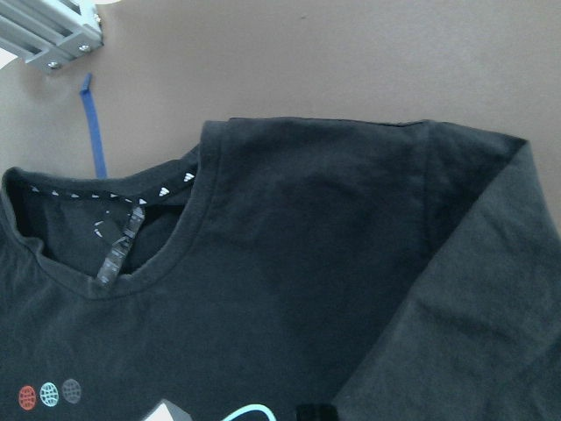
> Of the two, the surface at (472, 160) and the aluminium post seen at (53, 36), which one is farther back?
The aluminium post seen at (53, 36).
> Is the surface at (79, 374) nearer the camera than the surface at (510, 347) is?
No.
> How distant is the aluminium post seen at (53, 36) from the sleeve seen at (456, 289)?
Approx. 32.2 cm.
> i need the depth for the sleeve seen at (456, 289)
Approx. 20.2 cm.
> Tell me the distance between the camera and the surface at (211, 86).
Approx. 29.1 cm.
